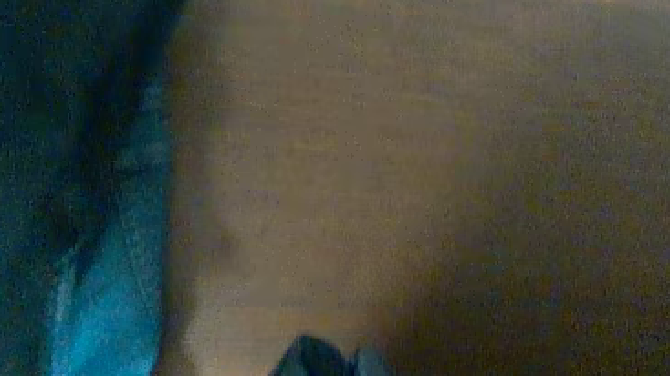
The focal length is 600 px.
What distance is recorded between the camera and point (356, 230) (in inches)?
16.63

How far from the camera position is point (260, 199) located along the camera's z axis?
1.375ft

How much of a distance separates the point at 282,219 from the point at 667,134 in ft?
0.973

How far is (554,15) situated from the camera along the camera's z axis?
444 millimetres

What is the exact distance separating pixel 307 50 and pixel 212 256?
6.38 inches

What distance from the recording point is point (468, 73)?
1.431ft

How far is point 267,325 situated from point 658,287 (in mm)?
286

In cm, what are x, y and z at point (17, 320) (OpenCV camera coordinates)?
(-16.5, 6.9, 31.0)

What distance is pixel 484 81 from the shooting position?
1.432 ft

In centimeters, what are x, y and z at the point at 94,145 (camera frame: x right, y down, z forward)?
(-13.5, -2.4, 33.2)

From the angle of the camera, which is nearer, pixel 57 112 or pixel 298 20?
pixel 57 112

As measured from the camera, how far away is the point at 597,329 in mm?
429

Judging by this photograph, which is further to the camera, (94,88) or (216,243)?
(216,243)

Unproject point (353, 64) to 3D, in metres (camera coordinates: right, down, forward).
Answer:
(0.013, -0.090, 0.431)

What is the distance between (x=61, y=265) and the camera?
1.090 feet

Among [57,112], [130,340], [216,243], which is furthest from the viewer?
[216,243]

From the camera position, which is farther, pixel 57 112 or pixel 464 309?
pixel 464 309

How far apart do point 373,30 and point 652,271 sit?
0.272m

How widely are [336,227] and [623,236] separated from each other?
0.212 meters

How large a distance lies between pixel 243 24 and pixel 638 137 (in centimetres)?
30.6

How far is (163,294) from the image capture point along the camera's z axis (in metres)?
0.409

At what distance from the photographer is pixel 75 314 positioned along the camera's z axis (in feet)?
1.177

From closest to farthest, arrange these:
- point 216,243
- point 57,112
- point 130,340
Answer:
point 57,112, point 130,340, point 216,243
